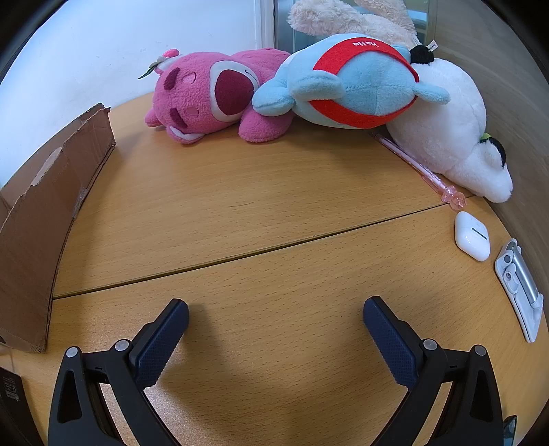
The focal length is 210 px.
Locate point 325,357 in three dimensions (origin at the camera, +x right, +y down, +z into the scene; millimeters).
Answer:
(27, 64, 97)

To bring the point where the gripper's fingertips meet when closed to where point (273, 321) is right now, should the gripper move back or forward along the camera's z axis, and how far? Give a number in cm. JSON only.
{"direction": "back", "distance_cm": 1.9}

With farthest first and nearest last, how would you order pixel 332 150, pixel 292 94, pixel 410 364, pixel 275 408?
pixel 332 150 > pixel 292 94 > pixel 275 408 > pixel 410 364

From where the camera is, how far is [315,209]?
16.0cm

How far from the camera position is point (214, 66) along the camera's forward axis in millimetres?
170

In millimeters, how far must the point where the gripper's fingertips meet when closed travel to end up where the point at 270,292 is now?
10

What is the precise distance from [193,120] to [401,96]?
20.9 centimetres

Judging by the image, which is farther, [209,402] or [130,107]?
[130,107]

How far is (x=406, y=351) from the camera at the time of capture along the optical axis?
0.200ft

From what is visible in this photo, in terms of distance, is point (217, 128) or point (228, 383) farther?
point (217, 128)

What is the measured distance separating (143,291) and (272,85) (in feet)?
0.705

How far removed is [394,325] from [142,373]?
0.106 metres

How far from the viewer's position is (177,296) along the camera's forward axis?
11.9 centimetres

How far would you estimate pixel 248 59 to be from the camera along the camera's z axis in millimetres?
214

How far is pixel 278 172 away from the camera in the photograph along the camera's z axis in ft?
0.617

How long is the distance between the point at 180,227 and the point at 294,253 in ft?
0.291

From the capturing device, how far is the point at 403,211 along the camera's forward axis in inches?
6.26

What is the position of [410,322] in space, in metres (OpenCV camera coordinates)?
(0.084, 0.053, 0.104)

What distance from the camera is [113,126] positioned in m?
0.345

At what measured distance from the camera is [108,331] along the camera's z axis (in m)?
0.100

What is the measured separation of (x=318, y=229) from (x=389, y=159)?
0.147m

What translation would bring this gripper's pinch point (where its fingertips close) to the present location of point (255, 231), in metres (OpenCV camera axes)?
(-0.015, -0.041, 0.019)

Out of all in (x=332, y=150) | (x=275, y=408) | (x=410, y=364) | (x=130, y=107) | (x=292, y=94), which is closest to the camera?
(x=410, y=364)

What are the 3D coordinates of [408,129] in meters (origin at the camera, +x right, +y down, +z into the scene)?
(0.144, -0.117, 0.173)

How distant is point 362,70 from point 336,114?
1.76 inches

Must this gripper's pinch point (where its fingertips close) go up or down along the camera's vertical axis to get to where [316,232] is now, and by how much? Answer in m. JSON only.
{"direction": "up", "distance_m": 0.040}

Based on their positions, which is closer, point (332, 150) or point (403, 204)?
point (403, 204)
